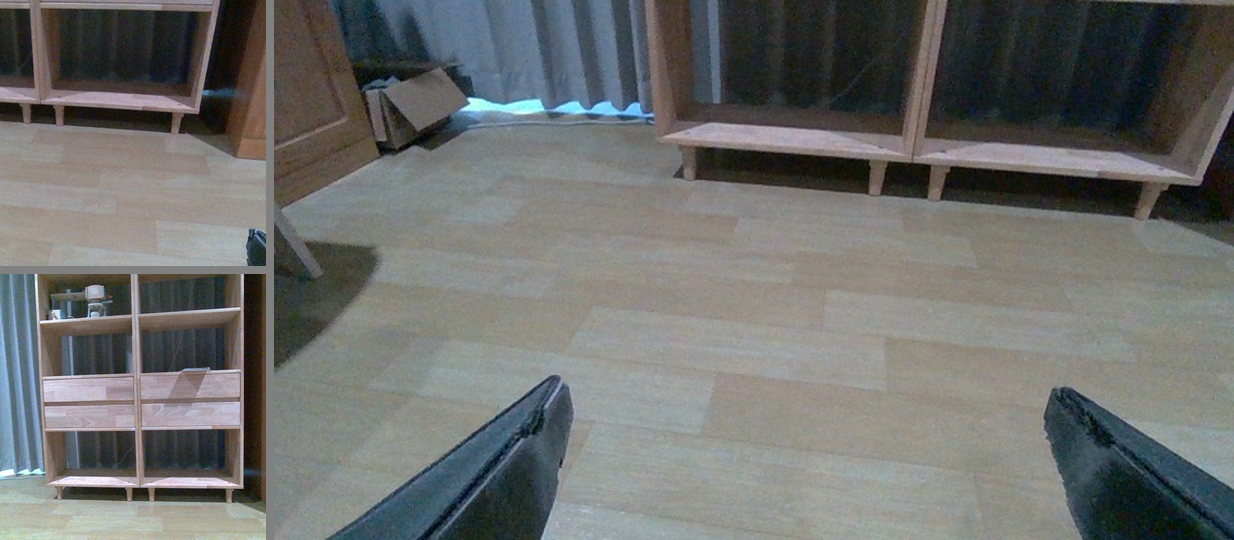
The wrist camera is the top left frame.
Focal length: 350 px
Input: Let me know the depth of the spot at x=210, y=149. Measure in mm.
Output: 1260 millimeters
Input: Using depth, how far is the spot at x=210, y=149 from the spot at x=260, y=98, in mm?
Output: 227 millimeters
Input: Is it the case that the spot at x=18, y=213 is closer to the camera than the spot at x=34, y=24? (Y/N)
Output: Y
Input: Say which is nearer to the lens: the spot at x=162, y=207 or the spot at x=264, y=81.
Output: the spot at x=162, y=207
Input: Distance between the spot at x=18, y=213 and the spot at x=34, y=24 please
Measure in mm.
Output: 686 millimeters
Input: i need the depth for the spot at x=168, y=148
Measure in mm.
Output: 1241 millimeters
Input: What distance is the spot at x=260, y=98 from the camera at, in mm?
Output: 1164 millimeters
